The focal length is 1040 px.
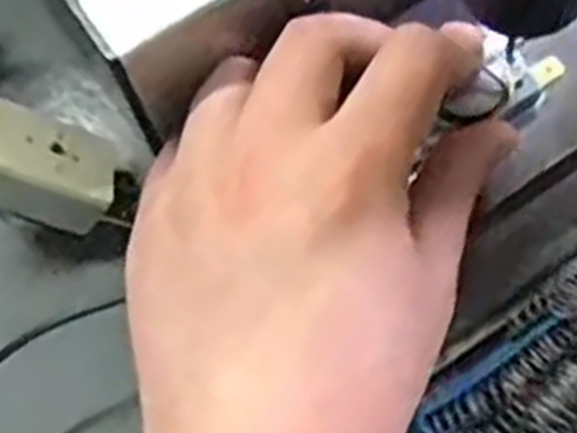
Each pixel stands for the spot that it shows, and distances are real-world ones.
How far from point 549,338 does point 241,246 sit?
11.6cm

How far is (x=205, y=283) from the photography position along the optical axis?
0.801ft

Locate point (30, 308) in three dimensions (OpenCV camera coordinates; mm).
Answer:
(-78, 28, 317)

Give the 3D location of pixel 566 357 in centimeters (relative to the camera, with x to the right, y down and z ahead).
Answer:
(8.3, 4.2, 30.6)

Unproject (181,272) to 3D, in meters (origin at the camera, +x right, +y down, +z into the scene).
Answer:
(-0.025, 0.013, 0.250)

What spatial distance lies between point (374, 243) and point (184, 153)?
0.190 ft

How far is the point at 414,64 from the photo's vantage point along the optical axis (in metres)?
0.250

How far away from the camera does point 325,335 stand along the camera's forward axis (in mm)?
233

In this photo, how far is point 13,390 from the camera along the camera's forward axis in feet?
1.010

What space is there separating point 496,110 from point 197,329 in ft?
0.362

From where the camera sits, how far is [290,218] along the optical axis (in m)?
0.237

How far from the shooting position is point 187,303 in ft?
0.810

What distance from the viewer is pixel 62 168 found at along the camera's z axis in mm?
305

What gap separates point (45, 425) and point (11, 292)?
42 mm

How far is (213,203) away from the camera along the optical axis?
0.251 metres

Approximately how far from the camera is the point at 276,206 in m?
0.239
